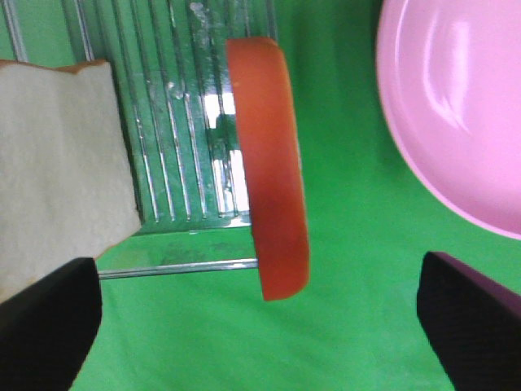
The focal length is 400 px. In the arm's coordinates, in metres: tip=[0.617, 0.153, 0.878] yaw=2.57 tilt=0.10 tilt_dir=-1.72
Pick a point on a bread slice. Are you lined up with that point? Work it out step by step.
Bread slice: pixel (67, 199)
Going straight down, the gripper lands at: (259, 263)
Error right in the picture ≈ -0.096 m
Error up in the picture ≈ -0.004 m
Picture right, in the arm's axes = (cos(yaw), sin(yaw)) = (cos(2.57), sin(2.57)) = (-0.841, 0.541)
Picture up, in the arm's axes = (-sin(yaw), cos(yaw)) = (-0.541, -0.841)
Move = error right × picture right + error up × picture up = -0.096 × (-0.841, 0.541) + (-0.004) × (-0.541, -0.841) = (0.083, -0.049) m
New position = tip + move = (0.617, 0.153) + (0.083, -0.049) = (0.700, 0.104) m
Length of the move = √(0.083² + (-0.049)²) = 0.096 m
Lined up (within 0.02 m)? 0.096 ≥ 0.02, so no
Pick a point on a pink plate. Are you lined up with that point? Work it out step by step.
Pink plate: pixel (449, 60)
Going straight down, the gripper lands at: (259, 263)
Error right in the picture ≈ 0.106 m
Error up in the picture ≈ 0.067 m
Picture right, in the arm's axes = (cos(yaw), sin(yaw)) = (cos(2.57), sin(2.57)) = (-0.841, 0.541)
Picture up, in the arm's axes = (-sin(yaw), cos(yaw)) = (-0.541, -0.841)
Move = error right × picture right + error up × picture up = 0.106 × (-0.841, 0.541) + 0.067 × (-0.541, -0.841) = (-0.125, 0.001) m
New position = tip + move = (0.617, 0.153) + (-0.125, 0.001) = (0.492, 0.154) m
Length of the move = √((-0.125)² + 0.001²) = 0.125 m
Lined up (within 0.02 m)? 0.125 ≥ 0.02, so no
